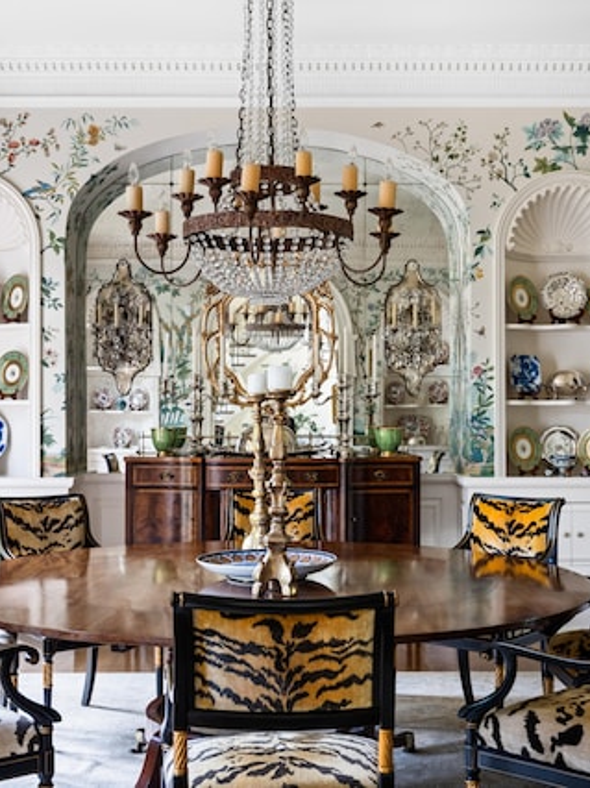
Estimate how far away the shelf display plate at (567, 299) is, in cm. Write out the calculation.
Endpoints: (564, 271), (564, 322)
Physical span ≈ 28.8 cm
Span in pixels = 322 - 271 = 51 px
Focal length ≈ 1000 px
Distance = focal length × physical span / span in pixels = 1000 × 28.8 / 51 = 564.7 cm
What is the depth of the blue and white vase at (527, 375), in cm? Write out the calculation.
Endpoints: (524, 354), (524, 397)
Physical span ≈ 24.6 cm
Span in pixels = 397 - 354 = 43 px
Distance = focal length × physical span / span in pixels = 1000 × 24.6 / 43 = 572.1 cm
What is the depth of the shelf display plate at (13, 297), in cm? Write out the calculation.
Endpoints: (16, 274), (13, 321)
Physical span ≈ 26.4 cm
Span in pixels = √((16 - 13)² + (321 - 274)²) = 47 px
Distance = focal length × physical span / span in pixels = 1000 × 26.4 / 47 = 561.7 cm
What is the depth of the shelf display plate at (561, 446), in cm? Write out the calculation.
Endpoints: (559, 425), (559, 473)
Physical span ≈ 26.9 cm
Span in pixels = 473 - 425 = 48 px
Distance = focal length × physical span / span in pixels = 1000 × 26.9 / 48 = 560.4 cm
